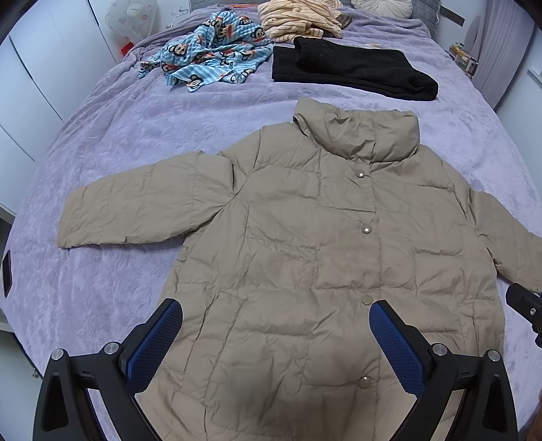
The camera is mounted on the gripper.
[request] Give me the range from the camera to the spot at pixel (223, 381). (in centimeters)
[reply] about 21.8 centimetres
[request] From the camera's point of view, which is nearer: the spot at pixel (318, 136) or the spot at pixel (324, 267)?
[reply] the spot at pixel (324, 267)
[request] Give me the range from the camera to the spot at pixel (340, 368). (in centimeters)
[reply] about 21.2 centimetres
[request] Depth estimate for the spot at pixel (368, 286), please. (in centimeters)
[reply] about 27.2 centimetres
